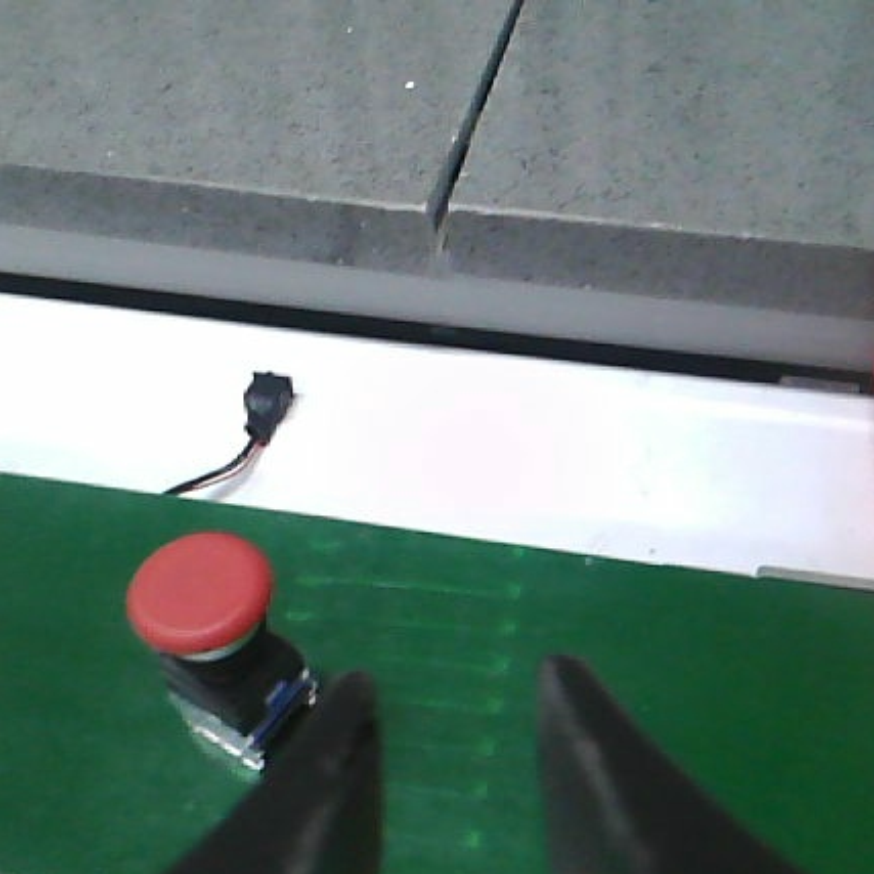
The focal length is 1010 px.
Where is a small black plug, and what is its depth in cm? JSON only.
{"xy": [271, 398], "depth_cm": 49.6}
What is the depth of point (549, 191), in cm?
46.7
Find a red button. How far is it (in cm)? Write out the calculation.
Location: (201, 592)
Endpoints: (127, 593), (271, 593)
Size in the image = 271 − 127 = 144 px
Physical size ≈ 3.7 cm
Depth = focal length × physical size / size in the image = 1010 × 3.7 / 144 = 26.0 cm
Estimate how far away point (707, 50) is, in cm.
55.0
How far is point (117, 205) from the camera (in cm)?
49.9
